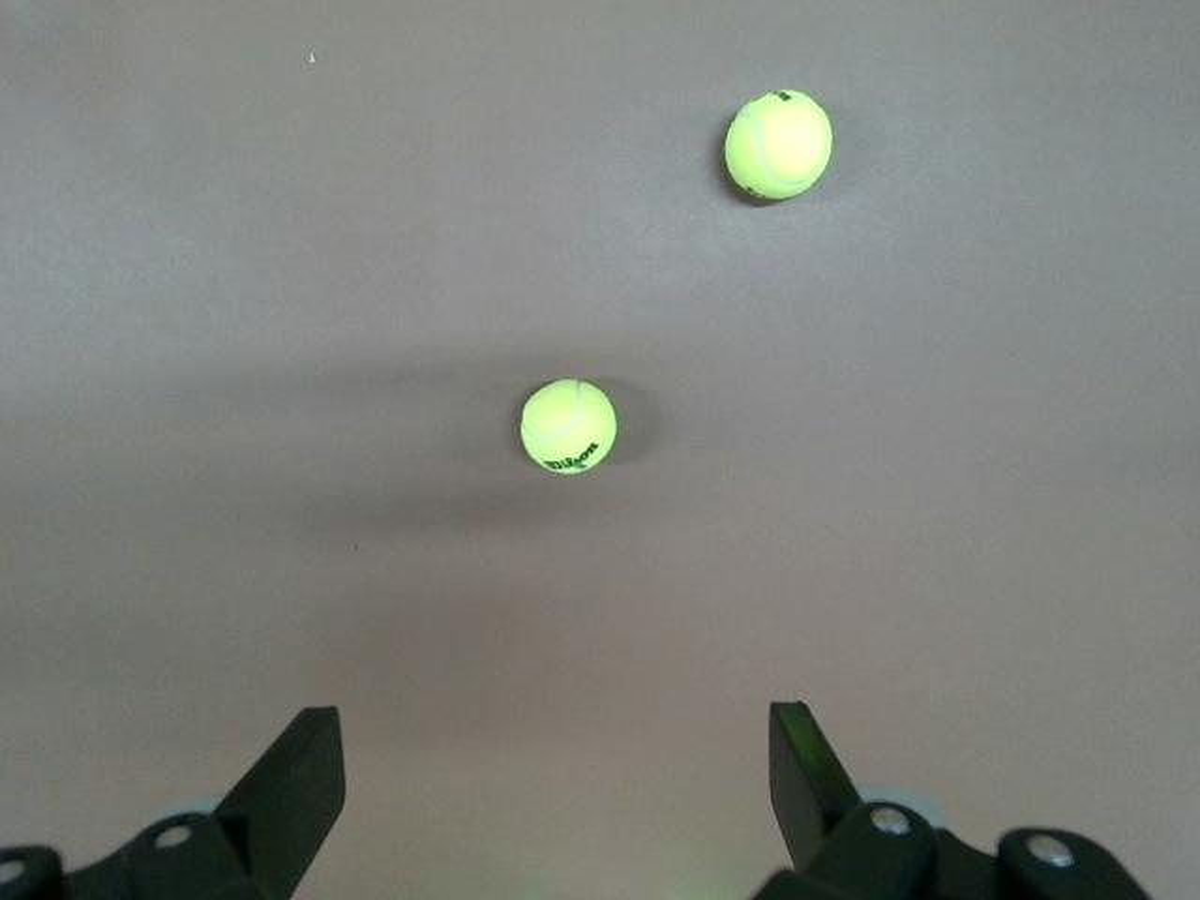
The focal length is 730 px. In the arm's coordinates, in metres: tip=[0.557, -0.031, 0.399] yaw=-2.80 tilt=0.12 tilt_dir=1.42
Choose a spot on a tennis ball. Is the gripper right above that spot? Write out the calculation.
Tennis ball: pixel (780, 135)
Going straight down, the gripper lands at: (613, 424)
Offset right in the image ≈ 0.106 m
Offset up in the image ≈ 0.186 m
Image right, in the arm's axes = (cos(yaw), sin(yaw)) = (cos(-2.80), sin(-2.80)) = (-0.942, -0.335)
Image up, in the arm's axes = (-sin(yaw), cos(yaw)) = (0.335, -0.942)
Move = offset right × image right + offset up × image up = 0.106 × (-0.942, -0.335) + 0.186 × (0.335, -0.942) = (-0.038, -0.211) m
Goal = tip + move = (0.557, -0.031) + (-0.038, -0.211) = (0.519, -0.242) m
Distance to move = √((-0.038)² + (-0.211)²) = 0.214 m
Lined up (within 0.02 m)? 0.214 ≥ 0.02, so no
